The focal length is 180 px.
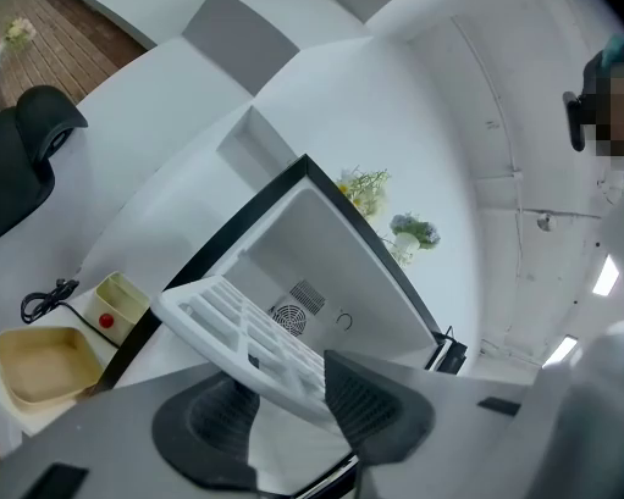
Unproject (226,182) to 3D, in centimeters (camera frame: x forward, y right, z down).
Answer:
(60.2, -30.0, -24.7)

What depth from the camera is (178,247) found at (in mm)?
526

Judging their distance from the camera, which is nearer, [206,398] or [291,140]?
[206,398]

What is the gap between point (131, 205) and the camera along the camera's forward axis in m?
0.353

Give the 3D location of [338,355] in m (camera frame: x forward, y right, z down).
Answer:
(0.097, 0.017, 0.061)

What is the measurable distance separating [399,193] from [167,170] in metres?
0.964

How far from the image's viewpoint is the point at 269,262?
1.256ft

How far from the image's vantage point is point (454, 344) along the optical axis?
0.880 feet

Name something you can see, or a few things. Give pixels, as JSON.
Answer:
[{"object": "shelf", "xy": [236, 320]}]

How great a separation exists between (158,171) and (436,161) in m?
1.434

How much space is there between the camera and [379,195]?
27.7 cm

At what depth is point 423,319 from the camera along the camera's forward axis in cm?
26.6

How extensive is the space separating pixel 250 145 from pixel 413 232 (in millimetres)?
641

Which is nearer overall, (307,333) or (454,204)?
(307,333)

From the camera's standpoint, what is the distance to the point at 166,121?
1.168 feet

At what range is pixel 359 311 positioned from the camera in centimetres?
42.0

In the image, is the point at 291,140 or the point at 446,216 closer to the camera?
the point at 291,140

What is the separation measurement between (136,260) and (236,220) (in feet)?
1.872
